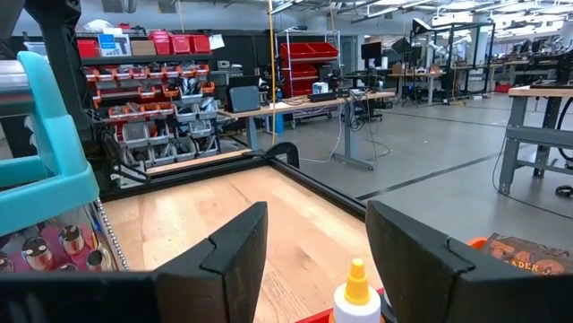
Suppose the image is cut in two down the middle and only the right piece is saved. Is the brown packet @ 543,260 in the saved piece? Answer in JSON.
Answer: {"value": "yes"}
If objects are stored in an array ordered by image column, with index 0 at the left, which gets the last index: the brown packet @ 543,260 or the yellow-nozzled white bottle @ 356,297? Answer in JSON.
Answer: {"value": "the brown packet"}
